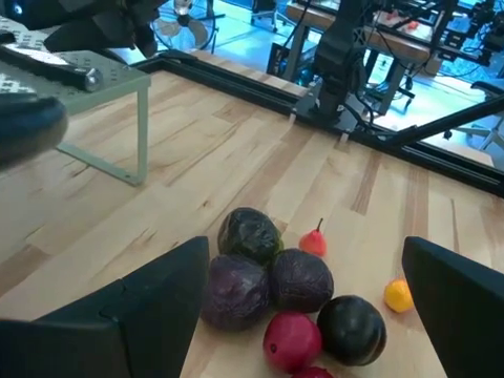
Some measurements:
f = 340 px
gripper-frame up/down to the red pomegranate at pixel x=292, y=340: 141 mm down.
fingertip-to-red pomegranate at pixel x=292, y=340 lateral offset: 2 mm left.
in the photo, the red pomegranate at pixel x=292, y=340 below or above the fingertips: Below.
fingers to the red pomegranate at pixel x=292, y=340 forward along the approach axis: 110 mm.
